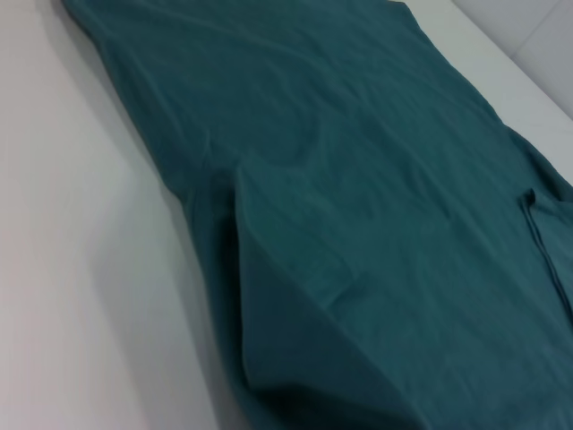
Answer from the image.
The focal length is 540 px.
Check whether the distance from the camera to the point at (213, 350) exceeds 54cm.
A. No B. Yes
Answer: A
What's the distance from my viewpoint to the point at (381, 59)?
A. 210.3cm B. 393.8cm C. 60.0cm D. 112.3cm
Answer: C
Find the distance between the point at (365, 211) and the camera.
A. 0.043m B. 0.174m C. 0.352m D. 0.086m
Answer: C
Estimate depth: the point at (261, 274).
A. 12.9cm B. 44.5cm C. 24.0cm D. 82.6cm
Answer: C
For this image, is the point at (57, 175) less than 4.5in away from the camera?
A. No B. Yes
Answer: A
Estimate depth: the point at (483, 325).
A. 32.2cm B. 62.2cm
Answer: A
